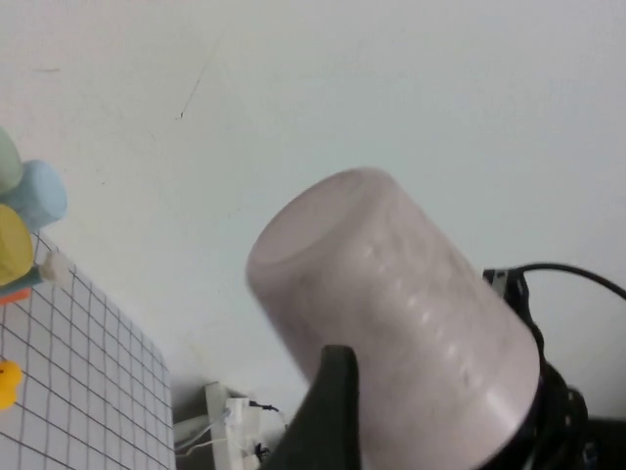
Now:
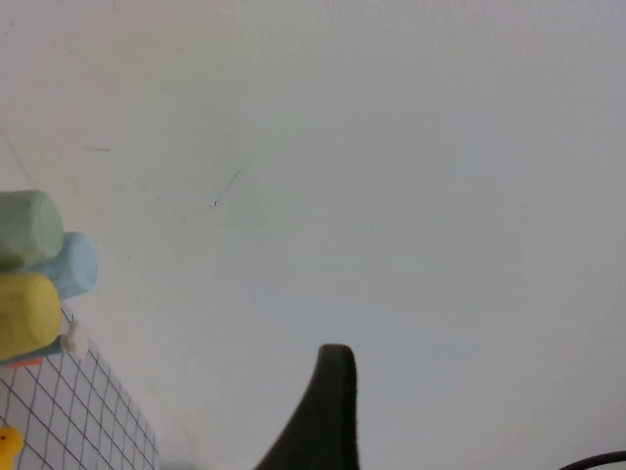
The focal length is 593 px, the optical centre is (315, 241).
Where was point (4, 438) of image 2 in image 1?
[2, 371]
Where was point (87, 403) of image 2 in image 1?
[87, 332]
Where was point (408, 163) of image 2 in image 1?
[378, 48]
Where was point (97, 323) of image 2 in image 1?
[84, 253]
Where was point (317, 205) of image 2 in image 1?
[288, 105]
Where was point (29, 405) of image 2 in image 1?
[26, 339]
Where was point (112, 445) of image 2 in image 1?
[119, 367]
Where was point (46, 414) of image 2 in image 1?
[45, 346]
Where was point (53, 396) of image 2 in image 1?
[49, 327]
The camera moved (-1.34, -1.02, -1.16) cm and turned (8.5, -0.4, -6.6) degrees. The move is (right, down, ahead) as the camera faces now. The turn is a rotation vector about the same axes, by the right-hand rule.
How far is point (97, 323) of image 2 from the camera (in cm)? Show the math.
In image 1: (84, 253)
Lens distortion: small
Without the rotation = (84, 253) rotated by (-8.5, 0.4, 6.6) degrees = (81, 315)
Disparity in x = 81 - 97 = -16 px
Pixels from centre = 81 - 315 = -234 px
Depth = (focal length * move right - pixels from centre * move ahead) / disparity = (593 * (-1.34) - (-234) * (-1.16)) / (-16) = (-794.62 - 271.44) / (-16) = -1066.06 / (-16) = 66.6 cm
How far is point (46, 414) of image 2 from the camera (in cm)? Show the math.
In image 1: (45, 346)
Lens distortion: small
Without the rotation = (45, 346) rotated by (-8.5, 0.4, 6.6) degrees = (25, 406)
Disparity in x = 25 - 46 = -21 px
Pixels from centre = 25 - 315 = -290 px
Depth = (focal length * move right - pixels from centre * move ahead) / disparity = (593 * (-1.34) - (-290) * (-1.16)) / (-21) = (-794.62 - 336.4) / (-21) = -1131.02 / (-21) = 53.9 cm
